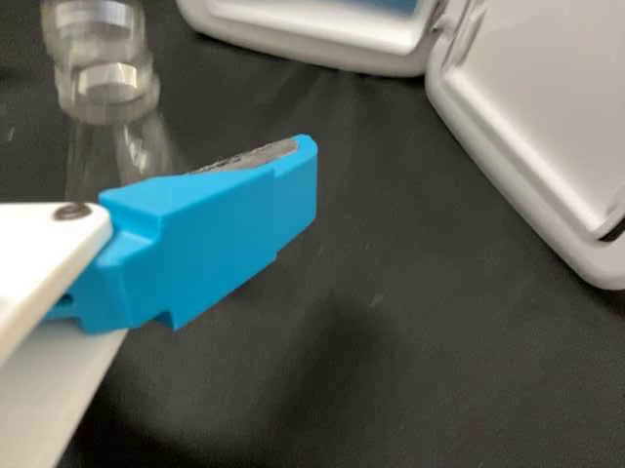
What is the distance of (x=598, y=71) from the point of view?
0.254 m

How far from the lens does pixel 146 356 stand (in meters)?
0.221

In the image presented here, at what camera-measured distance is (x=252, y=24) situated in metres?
0.423

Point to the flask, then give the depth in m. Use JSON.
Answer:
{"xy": [102, 97], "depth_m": 0.170}

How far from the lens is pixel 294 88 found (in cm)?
40.7

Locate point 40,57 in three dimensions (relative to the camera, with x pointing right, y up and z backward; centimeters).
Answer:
(-24.5, 16.3, -39.4)

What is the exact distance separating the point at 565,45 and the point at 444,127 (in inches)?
5.05

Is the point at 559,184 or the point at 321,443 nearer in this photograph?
the point at 321,443

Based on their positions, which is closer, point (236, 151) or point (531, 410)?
point (531, 410)

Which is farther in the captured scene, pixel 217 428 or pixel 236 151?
pixel 236 151

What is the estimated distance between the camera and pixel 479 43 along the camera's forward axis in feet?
1.146

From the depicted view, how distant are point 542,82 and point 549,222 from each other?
3.78 inches

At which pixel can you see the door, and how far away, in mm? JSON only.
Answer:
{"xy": [548, 147], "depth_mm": 294}

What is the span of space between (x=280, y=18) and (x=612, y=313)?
38.0 centimetres

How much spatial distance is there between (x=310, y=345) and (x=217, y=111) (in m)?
0.229

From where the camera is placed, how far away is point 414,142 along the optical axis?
14.65 inches

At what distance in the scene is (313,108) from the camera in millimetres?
389

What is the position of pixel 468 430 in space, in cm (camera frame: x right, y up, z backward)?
(8.0, -9.9, -21.7)

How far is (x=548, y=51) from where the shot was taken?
11.27 inches
